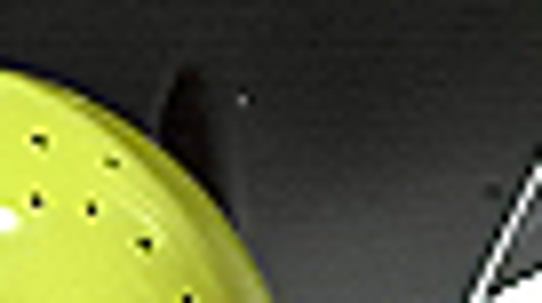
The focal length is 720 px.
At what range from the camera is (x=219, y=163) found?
44.8 centimetres

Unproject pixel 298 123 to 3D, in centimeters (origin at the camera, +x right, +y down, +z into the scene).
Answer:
(1.6, -1.7, 44.1)

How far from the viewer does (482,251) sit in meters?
0.41

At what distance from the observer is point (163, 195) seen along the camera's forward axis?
14.5cm

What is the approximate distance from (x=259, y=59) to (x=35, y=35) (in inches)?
8.29

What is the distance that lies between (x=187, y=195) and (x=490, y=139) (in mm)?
299

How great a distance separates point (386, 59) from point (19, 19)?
303 millimetres

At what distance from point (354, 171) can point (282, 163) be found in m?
0.04

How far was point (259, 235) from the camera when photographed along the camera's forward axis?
44.0 cm

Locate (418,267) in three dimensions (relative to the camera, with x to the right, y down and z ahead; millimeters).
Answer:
(77, 61, 417)

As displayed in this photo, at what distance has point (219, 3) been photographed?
18.03 inches

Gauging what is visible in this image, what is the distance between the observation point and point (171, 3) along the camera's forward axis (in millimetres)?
467

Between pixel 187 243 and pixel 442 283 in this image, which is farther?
pixel 442 283

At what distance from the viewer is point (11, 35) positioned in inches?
22.09

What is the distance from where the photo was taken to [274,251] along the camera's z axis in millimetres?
438

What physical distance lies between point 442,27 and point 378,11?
0.119ft

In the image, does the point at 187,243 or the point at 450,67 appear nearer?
the point at 187,243

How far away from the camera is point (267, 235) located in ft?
1.44

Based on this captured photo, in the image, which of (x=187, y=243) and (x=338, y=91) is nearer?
(x=187, y=243)

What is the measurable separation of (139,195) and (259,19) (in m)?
0.32

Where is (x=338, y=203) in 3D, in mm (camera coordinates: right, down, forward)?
(37, 29, 432)
